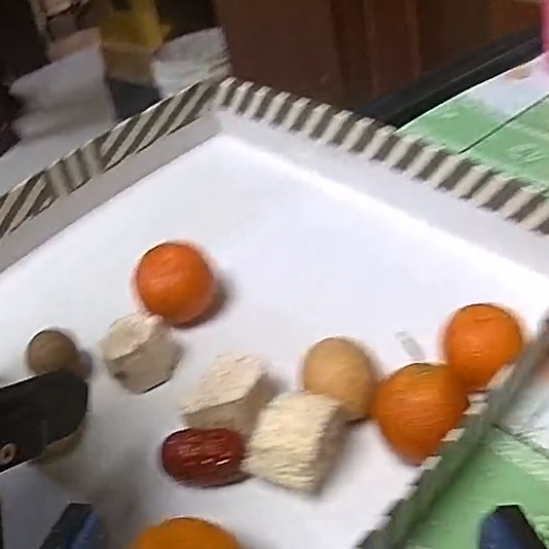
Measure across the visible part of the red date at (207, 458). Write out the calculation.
Actual span ≈ 2.7 cm
Opposite edges: (159, 458), (245, 458)
Span in pixels = 245 − 159 = 86 px
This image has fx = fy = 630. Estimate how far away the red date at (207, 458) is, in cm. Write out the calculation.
Depth = focal length × actual span ÷ span in pixels = 630 × 2.7 ÷ 86 = 19.8 cm
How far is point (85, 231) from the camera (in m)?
0.295
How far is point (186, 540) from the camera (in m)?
0.159
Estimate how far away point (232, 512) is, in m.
0.189
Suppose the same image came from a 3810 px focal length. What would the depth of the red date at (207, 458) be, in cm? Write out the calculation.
Depth = focal length × actual span ÷ span in pixels = 3810 × 2.7 ÷ 86 = 119.6 cm
